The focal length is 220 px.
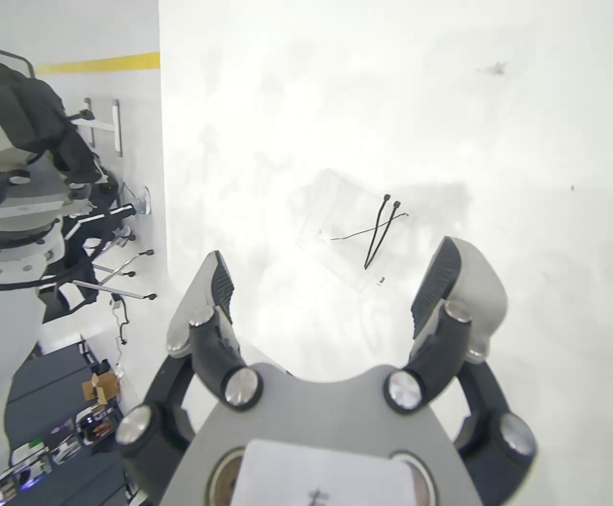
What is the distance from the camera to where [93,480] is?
2178 mm

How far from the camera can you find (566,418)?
0.578ft

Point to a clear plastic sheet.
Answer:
(330, 211)

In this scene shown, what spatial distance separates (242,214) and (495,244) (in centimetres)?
32.1

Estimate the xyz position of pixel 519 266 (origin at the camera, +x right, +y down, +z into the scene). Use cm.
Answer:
(16.2, 2.5, 17.7)

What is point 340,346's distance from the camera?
280mm

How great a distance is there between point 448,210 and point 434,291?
0.456 ft

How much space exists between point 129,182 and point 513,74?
2669 mm

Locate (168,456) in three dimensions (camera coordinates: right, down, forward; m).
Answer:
(-0.041, 0.058, 0.056)

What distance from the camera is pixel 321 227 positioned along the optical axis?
269mm

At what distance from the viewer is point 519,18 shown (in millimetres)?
156

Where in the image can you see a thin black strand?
(352, 233)

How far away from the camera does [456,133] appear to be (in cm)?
18.5

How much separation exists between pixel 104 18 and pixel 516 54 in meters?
3.161

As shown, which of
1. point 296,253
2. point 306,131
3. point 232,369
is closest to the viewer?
point 232,369

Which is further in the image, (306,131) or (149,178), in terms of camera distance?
(149,178)

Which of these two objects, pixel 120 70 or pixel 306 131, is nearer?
pixel 306 131

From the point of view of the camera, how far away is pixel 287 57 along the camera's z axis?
0.859 feet

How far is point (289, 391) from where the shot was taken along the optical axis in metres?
0.059
